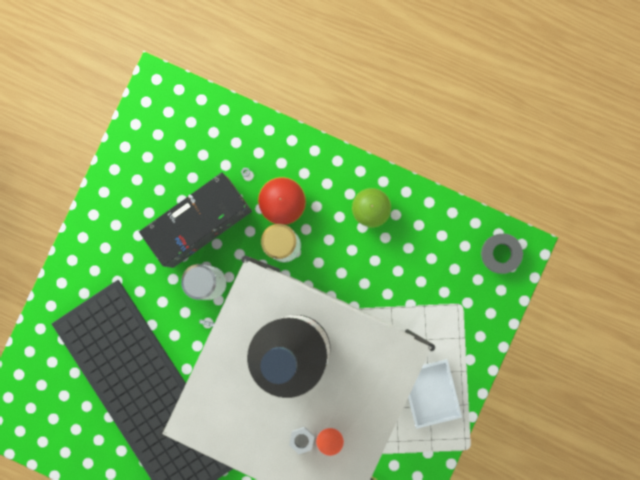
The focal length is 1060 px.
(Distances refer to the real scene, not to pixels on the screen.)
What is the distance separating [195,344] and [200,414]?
530 mm

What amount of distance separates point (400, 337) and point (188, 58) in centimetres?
146.8

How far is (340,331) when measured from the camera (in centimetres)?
119.1

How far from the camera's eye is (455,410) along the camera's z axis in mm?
1694

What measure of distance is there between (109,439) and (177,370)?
0.518ft

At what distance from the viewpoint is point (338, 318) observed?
3.911ft

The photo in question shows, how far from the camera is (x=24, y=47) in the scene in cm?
250.7

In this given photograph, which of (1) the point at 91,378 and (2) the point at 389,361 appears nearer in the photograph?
(2) the point at 389,361

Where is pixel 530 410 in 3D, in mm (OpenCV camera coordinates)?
(484, 392, 2426)

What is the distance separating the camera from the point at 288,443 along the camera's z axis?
1.186 m

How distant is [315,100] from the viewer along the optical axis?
8.134 feet

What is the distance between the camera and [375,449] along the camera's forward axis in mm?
1183

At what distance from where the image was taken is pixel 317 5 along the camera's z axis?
2.491 m

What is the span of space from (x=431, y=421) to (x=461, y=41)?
109.9cm

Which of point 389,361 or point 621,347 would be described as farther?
point 621,347

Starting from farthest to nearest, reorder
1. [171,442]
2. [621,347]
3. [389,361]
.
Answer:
[621,347], [171,442], [389,361]

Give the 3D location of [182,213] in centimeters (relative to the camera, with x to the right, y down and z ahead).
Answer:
(-21.2, -4.1, 162.8)
